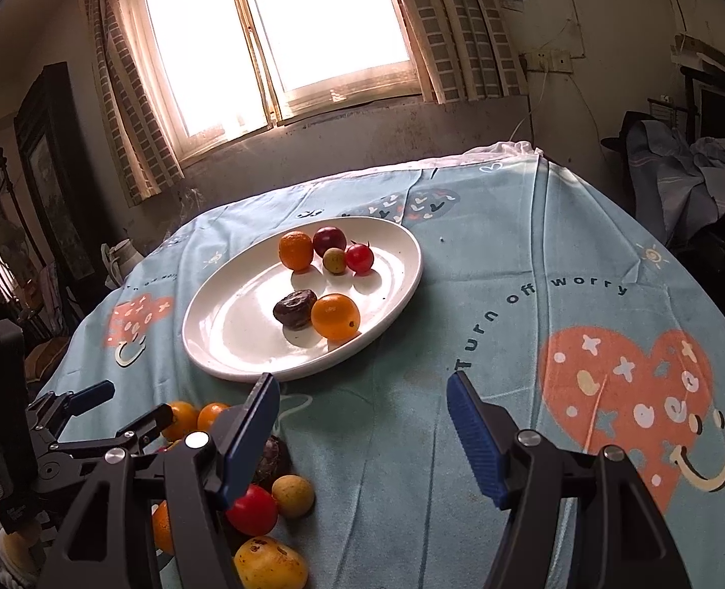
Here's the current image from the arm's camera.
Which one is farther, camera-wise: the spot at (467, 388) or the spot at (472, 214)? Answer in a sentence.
Of the pair the spot at (467, 388) and the spot at (472, 214), the one farther out is the spot at (472, 214).
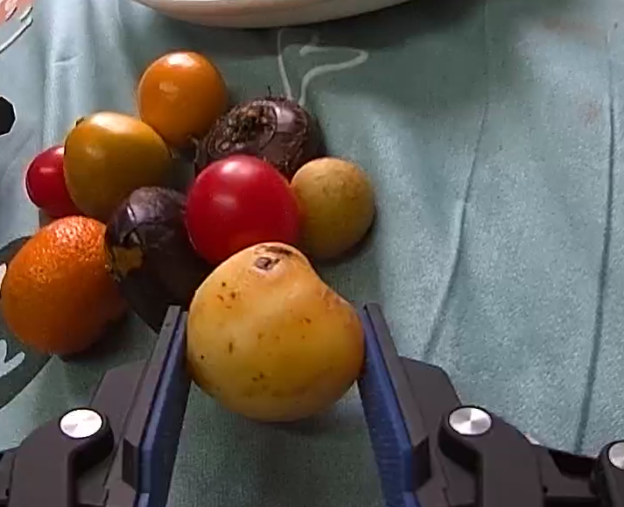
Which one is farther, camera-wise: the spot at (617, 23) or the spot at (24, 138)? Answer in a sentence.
Of the pair the spot at (617, 23) and the spot at (24, 138), the one farther out is the spot at (24, 138).
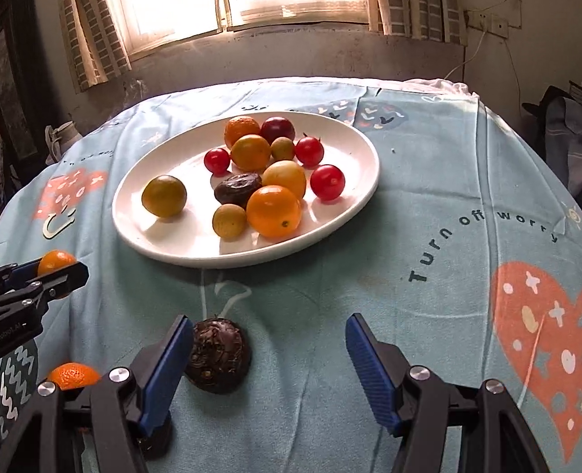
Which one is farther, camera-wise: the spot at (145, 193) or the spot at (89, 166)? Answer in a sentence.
Of the pair the spot at (145, 193) and the spot at (89, 166), the one farther out is the spot at (89, 166).
